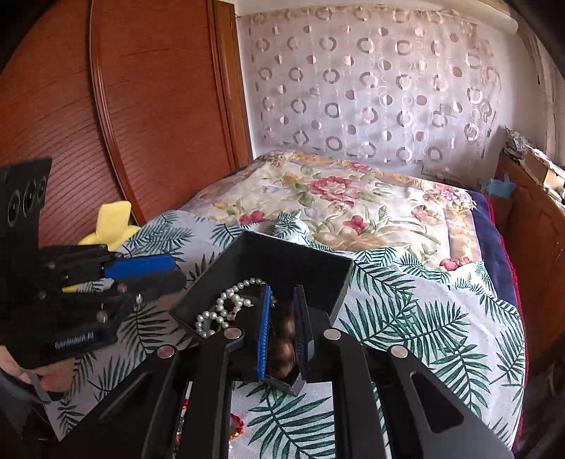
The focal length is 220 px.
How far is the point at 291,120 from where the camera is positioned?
1.854 m

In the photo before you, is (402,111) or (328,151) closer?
(402,111)

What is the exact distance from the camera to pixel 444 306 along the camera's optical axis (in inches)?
7.59

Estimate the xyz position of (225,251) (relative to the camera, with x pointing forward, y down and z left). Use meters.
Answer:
(0.224, 0.015, 0.059)

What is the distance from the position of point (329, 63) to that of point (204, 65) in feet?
3.639

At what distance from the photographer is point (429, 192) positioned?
0.922 m

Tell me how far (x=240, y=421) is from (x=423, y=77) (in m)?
2.030

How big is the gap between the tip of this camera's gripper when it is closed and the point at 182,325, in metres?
0.102

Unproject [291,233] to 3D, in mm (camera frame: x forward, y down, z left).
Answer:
(656, -13, -29)

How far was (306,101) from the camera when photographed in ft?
5.493

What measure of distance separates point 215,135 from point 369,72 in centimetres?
132.3

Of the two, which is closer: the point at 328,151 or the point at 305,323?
the point at 305,323

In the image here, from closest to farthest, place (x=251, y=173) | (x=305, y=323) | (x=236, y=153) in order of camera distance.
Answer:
(x=305, y=323) → (x=251, y=173) → (x=236, y=153)

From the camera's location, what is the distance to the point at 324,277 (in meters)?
0.211

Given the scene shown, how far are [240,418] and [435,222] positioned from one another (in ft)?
3.060

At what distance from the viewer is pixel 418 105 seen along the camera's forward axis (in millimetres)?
1237

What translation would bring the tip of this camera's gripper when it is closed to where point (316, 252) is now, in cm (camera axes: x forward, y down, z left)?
(7.8, -2.3, -3.3)

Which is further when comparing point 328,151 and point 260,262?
point 328,151

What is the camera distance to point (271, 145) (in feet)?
6.940

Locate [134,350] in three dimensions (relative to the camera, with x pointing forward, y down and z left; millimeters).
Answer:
(188, 133, 174)

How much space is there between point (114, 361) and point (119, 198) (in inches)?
31.47

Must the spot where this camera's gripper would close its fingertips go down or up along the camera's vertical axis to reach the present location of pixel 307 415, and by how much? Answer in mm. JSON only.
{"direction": "down", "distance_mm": 113}

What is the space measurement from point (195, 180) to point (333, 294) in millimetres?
1069

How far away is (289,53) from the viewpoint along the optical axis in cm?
141.9

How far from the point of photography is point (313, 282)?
0.221m

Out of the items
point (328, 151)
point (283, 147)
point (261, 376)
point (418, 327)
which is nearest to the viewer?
point (261, 376)

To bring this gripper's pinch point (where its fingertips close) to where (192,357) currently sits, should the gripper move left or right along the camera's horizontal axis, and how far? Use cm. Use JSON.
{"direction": "left", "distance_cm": 3.5}
